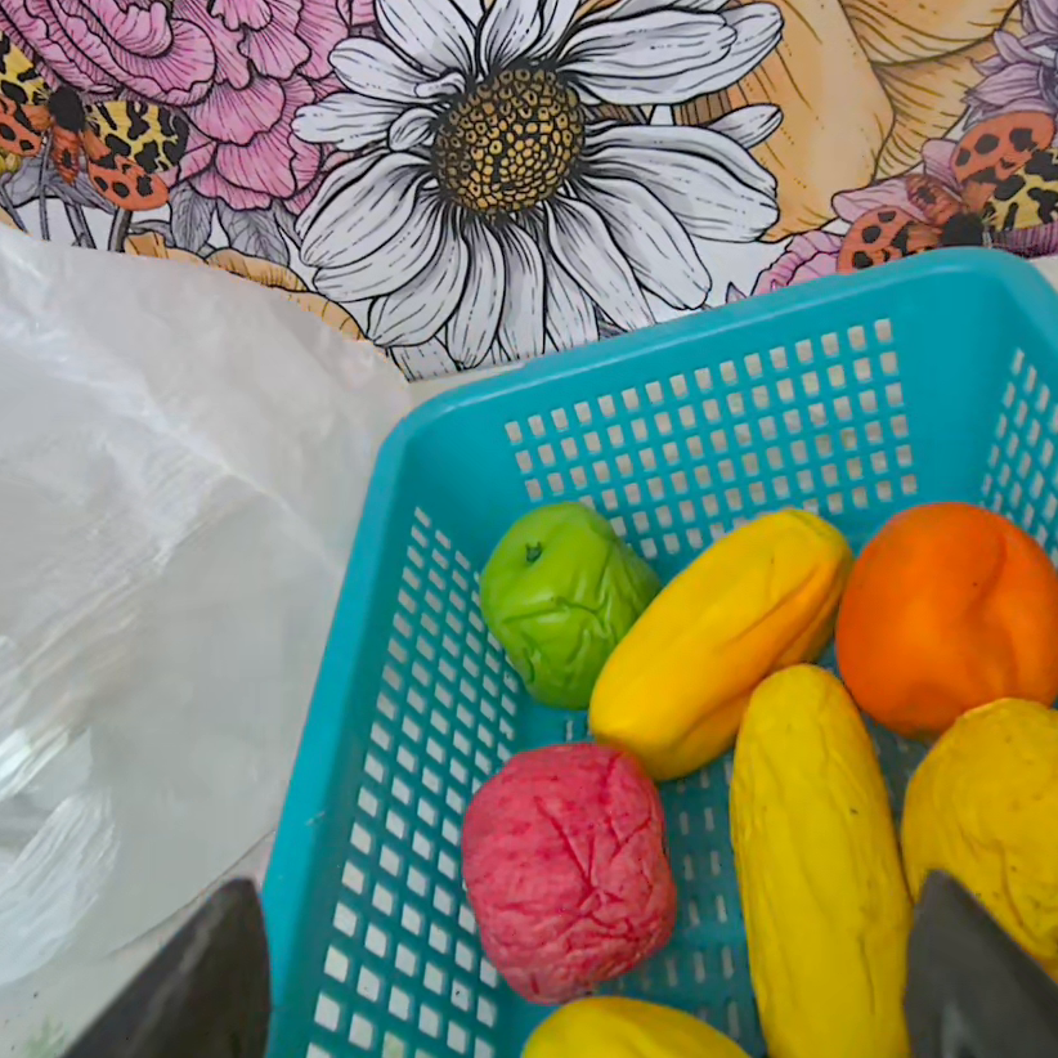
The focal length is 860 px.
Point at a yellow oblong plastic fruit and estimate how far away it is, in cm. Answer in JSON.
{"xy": [734, 622], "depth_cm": 31.4}
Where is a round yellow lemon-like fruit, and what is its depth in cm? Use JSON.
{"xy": [1035, 820], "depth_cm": 21.6}
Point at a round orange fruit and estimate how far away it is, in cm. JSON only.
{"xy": [958, 627], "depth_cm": 26.6}
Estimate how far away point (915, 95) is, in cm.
48.0
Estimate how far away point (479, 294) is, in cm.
60.1
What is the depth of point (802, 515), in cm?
34.7
